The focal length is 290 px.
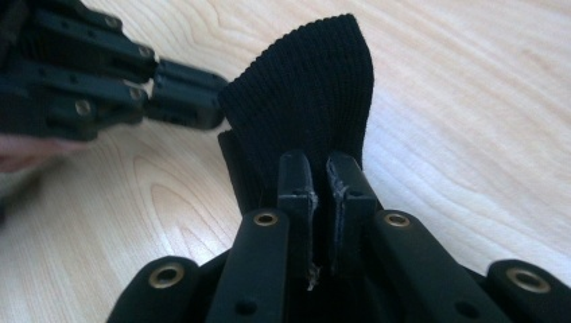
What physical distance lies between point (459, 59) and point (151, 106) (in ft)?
0.606

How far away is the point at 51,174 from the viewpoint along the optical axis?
0.213m

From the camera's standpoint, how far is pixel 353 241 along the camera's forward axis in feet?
0.254

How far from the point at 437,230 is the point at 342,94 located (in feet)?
0.308

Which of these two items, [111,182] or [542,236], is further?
[111,182]

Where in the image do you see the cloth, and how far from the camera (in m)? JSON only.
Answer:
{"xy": [306, 88], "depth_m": 0.098}

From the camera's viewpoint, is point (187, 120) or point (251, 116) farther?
point (187, 120)

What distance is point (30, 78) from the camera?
11.1cm

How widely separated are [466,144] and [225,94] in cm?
13.5

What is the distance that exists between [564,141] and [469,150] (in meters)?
0.046

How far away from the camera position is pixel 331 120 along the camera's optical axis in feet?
0.324

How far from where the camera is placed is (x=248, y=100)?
0.105 m

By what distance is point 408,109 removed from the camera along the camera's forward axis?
178 millimetres

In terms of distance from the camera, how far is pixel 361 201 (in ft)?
0.238

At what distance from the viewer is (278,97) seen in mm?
101

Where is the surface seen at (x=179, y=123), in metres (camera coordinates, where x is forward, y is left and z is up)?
(0.151, 0.054, 0.020)

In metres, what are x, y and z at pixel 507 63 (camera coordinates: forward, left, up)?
(0.177, -0.136, 0.059)

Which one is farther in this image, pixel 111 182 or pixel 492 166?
pixel 111 182
